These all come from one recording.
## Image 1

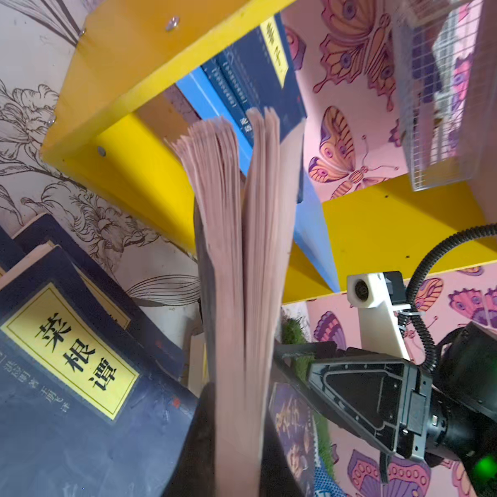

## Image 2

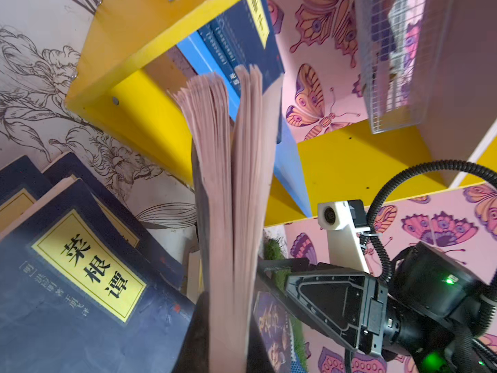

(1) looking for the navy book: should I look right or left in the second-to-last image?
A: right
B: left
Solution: B
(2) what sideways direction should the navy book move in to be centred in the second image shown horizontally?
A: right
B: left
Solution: A
